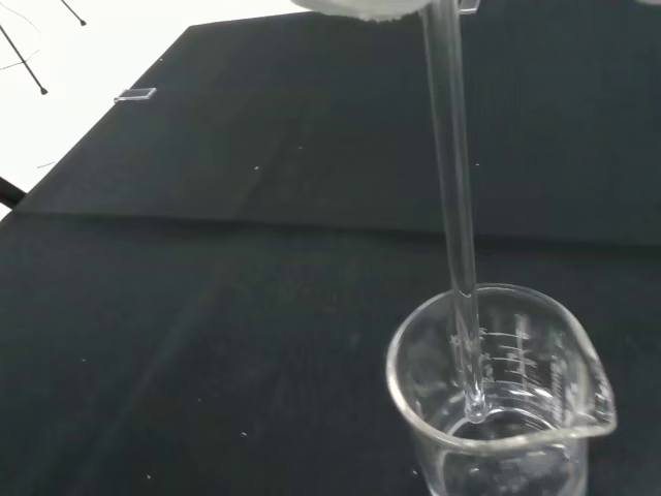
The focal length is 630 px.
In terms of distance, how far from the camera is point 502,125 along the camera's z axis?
0.47 m

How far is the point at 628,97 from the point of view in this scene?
1.476 feet

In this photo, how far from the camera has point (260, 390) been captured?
352 mm

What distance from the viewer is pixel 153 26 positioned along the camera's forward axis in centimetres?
289.8

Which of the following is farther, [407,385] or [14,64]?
[14,64]

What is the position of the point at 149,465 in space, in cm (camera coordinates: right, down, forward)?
(-9.7, 11.5, 33.6)

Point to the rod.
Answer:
(452, 187)

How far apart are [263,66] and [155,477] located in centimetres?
43.2

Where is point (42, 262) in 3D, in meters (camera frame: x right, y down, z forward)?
(-0.226, 0.011, 0.495)

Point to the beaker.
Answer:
(528, 357)

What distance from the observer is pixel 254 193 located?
0.49m

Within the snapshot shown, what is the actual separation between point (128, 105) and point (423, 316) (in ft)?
1.68

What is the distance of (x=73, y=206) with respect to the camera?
54.3cm

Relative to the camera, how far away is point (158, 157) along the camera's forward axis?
56.4cm

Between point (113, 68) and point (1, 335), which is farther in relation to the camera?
point (113, 68)

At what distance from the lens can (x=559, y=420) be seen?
253 millimetres

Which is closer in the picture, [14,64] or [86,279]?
[86,279]

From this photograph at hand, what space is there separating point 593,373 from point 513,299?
4.0cm

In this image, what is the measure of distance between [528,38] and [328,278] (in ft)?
0.97
